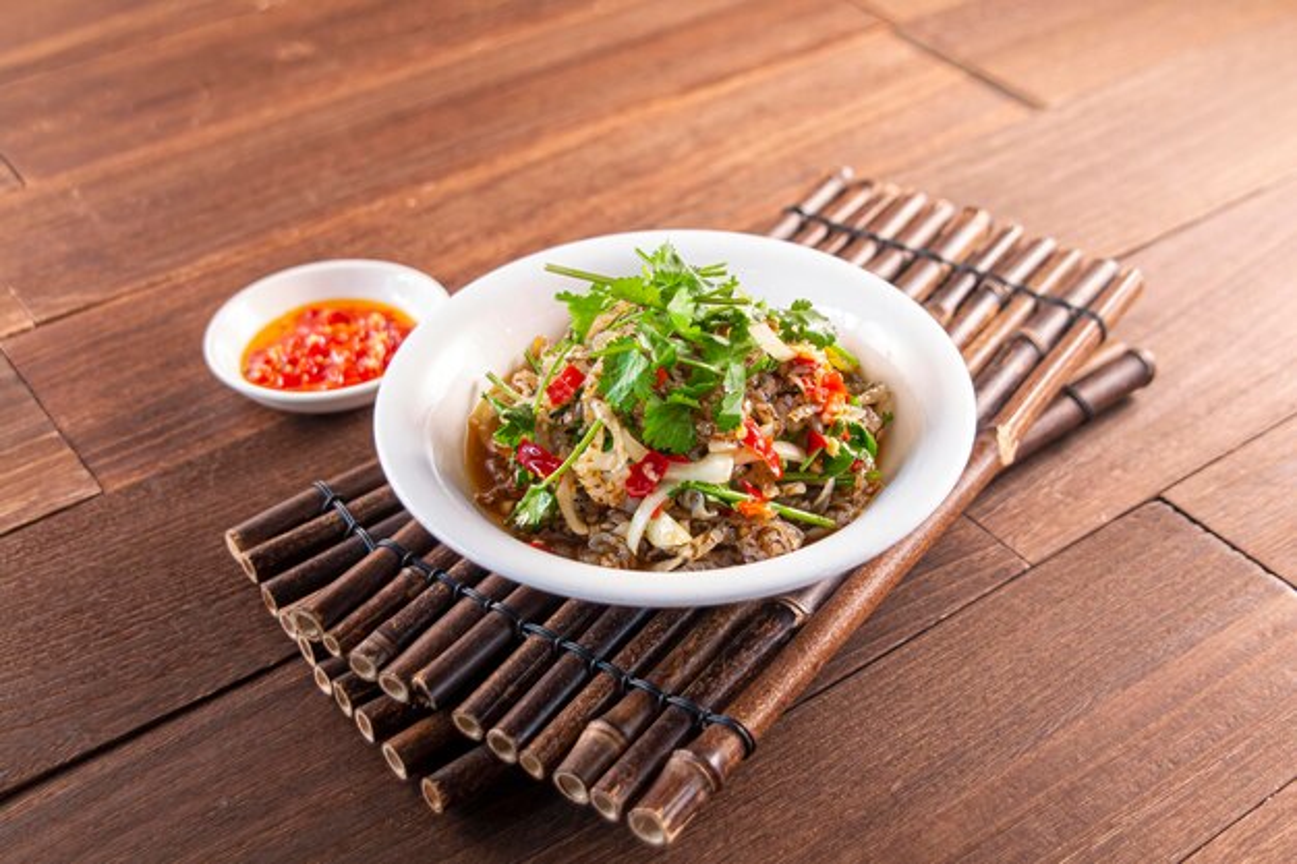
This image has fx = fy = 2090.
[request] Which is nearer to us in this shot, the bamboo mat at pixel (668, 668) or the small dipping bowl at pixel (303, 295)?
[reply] the bamboo mat
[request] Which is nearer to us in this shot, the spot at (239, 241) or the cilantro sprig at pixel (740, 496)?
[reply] the cilantro sprig at pixel (740, 496)
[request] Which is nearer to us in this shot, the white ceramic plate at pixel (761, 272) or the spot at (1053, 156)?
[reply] the white ceramic plate at pixel (761, 272)
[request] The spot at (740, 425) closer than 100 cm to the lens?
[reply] yes
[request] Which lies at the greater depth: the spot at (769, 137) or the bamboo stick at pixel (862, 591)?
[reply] the spot at (769, 137)
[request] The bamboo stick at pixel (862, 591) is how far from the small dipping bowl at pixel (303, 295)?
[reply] 30.4 cm
